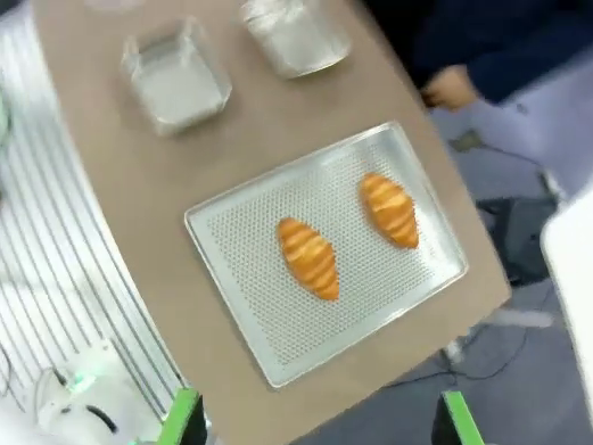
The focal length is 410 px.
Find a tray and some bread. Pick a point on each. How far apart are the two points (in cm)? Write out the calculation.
Tray: pixel (294, 331), depth ≈ 64.3 cm
Bread: pixel (306, 252), depth ≈ 60.6 cm
Offset across the image ≈ 12.4 cm
Depth offset = 64.3 - 60.6 = 3.7 cm
Distance = sqrt(offset across the image^2 + depth offset^2) = sqrt(12.4^2 + 3.7^2) = 12.9 cm
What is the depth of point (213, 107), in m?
0.56
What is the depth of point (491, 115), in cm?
185.1
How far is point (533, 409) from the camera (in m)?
1.88
